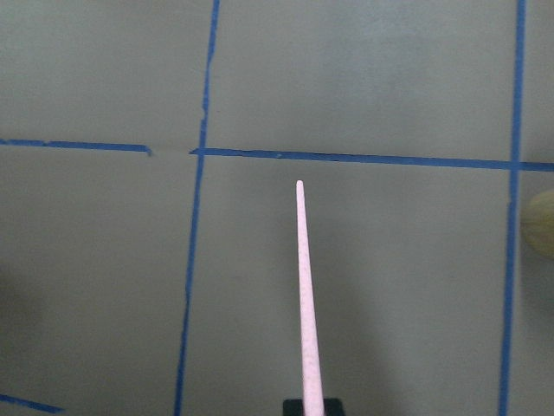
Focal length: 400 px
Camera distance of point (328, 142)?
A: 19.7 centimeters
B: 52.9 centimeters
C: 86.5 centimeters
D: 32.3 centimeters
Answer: B: 52.9 centimeters
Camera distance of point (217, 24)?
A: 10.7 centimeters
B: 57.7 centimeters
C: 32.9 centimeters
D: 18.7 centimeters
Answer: B: 57.7 centimeters
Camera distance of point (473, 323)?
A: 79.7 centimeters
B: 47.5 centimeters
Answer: B: 47.5 centimeters
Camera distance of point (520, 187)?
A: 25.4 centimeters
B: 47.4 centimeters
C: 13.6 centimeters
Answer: B: 47.4 centimeters
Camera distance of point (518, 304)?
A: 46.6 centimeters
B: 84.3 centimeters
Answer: A: 46.6 centimeters
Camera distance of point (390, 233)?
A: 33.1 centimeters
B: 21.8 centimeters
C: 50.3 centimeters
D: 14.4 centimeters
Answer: C: 50.3 centimeters
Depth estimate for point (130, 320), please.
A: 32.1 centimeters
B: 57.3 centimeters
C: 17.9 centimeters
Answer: B: 57.3 centimeters
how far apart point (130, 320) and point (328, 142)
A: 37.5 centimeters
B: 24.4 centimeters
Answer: A: 37.5 centimeters
